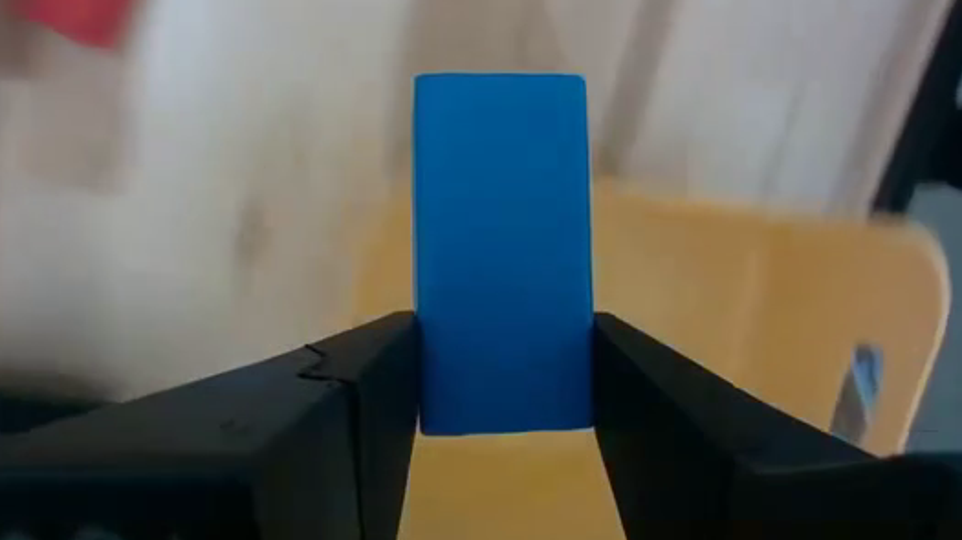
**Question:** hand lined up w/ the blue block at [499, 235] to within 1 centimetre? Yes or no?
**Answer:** no

